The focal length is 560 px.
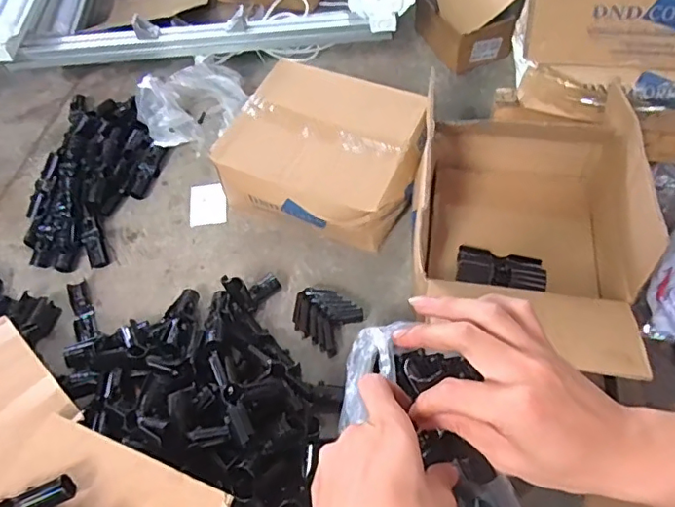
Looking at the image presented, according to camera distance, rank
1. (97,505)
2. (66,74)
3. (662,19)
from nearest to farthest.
1. (97,505)
2. (662,19)
3. (66,74)

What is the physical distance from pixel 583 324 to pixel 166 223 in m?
0.727

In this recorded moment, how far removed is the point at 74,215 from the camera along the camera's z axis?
1000 millimetres

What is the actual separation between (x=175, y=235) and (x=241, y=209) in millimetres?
128

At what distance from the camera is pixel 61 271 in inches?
38.25

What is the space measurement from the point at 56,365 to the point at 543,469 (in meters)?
0.784

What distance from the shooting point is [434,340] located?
36.3 cm

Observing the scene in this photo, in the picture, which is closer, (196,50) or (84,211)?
(84,211)

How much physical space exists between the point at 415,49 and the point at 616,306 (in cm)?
77.5

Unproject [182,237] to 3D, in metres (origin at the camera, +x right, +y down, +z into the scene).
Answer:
(-0.282, -0.029, 1.014)

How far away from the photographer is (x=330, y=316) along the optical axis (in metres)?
0.878

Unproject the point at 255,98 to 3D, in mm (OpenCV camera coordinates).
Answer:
(-153, -288, 1040)

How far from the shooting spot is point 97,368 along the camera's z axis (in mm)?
795

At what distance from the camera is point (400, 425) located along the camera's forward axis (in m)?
0.347

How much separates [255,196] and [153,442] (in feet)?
1.416

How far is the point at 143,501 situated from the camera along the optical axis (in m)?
0.627

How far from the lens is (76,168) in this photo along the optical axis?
1028 mm

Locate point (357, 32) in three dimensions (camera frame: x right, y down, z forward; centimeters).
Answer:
(4.1, -44.4, 112.0)

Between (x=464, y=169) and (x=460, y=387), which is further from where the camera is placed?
(x=464, y=169)

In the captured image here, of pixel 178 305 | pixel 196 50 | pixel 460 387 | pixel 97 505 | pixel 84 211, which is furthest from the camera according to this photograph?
pixel 196 50

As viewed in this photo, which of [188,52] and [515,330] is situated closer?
[515,330]

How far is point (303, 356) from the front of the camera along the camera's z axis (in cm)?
86.7

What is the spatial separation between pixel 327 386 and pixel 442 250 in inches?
11.25
